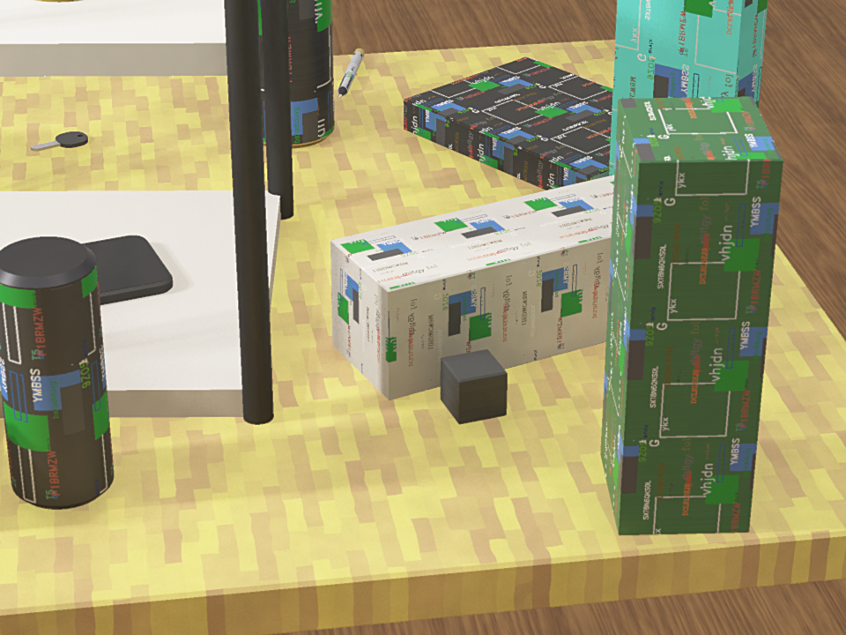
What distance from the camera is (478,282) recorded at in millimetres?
1142

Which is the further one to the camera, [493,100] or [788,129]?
[788,129]

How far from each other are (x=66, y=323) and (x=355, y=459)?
7.18 inches

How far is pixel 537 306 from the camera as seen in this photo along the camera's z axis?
46.07 inches

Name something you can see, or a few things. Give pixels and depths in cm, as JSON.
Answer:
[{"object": "cube", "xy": [473, 386], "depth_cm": 111.6}, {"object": "book", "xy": [521, 122], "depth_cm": 144.1}]

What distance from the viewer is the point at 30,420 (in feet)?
3.355

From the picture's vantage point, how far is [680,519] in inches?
40.44

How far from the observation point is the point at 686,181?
939mm

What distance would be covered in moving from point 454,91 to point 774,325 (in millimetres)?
366

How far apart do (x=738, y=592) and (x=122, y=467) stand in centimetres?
123.9

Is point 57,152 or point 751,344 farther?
point 57,152

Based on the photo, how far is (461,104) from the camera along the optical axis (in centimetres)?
147.0

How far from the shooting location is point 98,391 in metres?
1.031

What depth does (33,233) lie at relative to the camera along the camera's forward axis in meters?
1.296

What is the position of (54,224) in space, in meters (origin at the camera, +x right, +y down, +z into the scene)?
(-0.235, -0.059, 1.308)

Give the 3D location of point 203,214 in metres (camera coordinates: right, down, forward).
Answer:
(-0.142, -0.066, 1.321)

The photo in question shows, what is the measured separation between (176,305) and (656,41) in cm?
34.8

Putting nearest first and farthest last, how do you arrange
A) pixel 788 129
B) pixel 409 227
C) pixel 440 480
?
pixel 440 480 → pixel 409 227 → pixel 788 129
